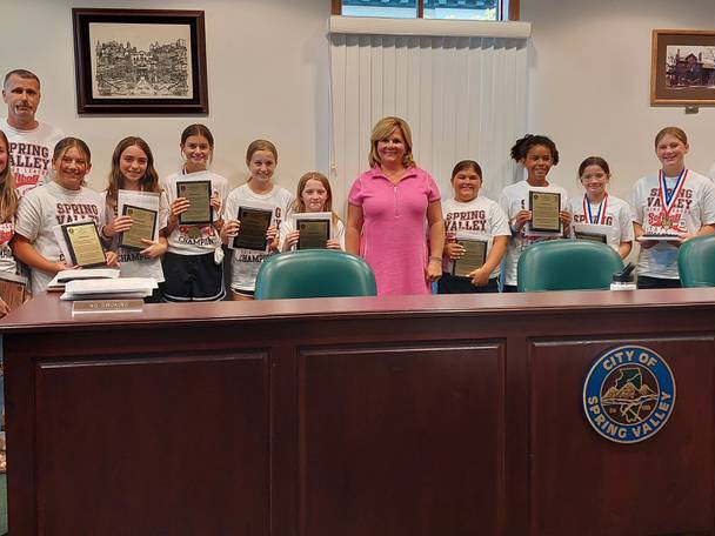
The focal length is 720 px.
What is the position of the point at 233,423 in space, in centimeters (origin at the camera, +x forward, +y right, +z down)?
(209, -36, 45)

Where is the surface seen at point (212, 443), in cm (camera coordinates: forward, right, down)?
(208, -42, 50)

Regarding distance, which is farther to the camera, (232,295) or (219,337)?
(232,295)

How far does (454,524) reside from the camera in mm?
2197

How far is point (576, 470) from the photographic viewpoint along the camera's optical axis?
7.34ft

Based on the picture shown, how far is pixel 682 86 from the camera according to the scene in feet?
16.3

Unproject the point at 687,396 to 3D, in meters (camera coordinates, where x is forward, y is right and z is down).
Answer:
(2.28, 1.05, 0.41)

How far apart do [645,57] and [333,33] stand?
2.17m

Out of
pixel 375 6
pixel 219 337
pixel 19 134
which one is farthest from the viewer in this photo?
pixel 375 6

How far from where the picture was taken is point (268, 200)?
422 cm

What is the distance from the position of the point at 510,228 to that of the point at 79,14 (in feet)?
9.49

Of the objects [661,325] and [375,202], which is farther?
[375,202]

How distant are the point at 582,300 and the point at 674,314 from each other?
288mm

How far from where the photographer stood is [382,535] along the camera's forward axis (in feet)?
7.10

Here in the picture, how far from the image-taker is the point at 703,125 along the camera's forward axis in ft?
16.5

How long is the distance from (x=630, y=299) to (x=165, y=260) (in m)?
2.63

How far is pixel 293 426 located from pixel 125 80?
3.05 metres

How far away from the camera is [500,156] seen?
4771 millimetres

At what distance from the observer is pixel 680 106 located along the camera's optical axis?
16.4ft

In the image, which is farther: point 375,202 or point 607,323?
point 375,202

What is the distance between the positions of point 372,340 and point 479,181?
99.0 inches

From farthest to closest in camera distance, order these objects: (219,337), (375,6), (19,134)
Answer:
(375,6) → (19,134) → (219,337)

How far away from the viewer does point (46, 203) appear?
11.9 feet
